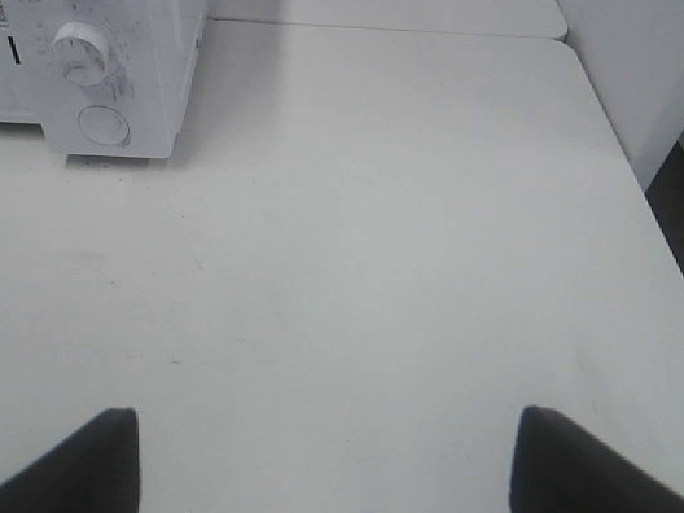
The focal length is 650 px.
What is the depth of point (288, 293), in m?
0.45
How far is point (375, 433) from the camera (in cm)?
39.0
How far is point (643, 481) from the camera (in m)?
0.09
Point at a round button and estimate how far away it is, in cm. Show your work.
Position in the image: (102, 123)
Edges: (79, 126), (128, 126)
Size in the image = 128 - 79 = 49 px
Physical size ~ 3.6 cm
Depth = focal length * physical size / size in the image = 650 * 3.6 / 49 = 47.8 cm
